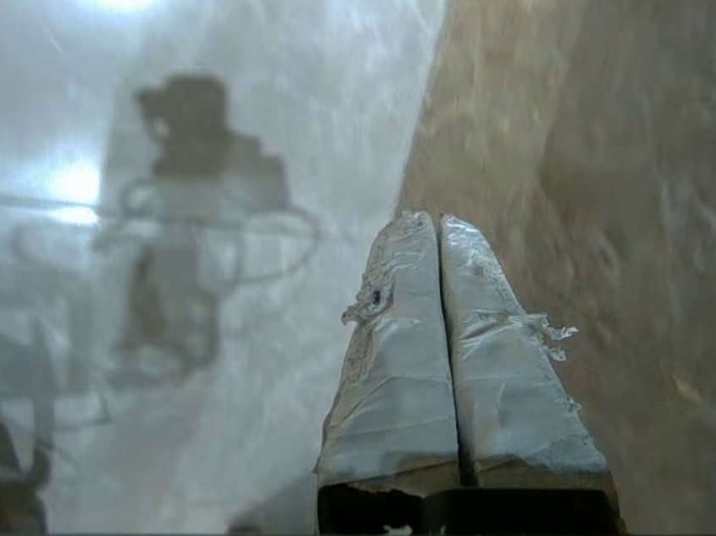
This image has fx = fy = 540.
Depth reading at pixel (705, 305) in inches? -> 12.6 in
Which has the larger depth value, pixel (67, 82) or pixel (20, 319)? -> pixel (20, 319)
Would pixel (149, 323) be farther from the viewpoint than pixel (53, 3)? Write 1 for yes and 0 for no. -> 1
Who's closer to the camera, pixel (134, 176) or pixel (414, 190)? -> pixel (134, 176)
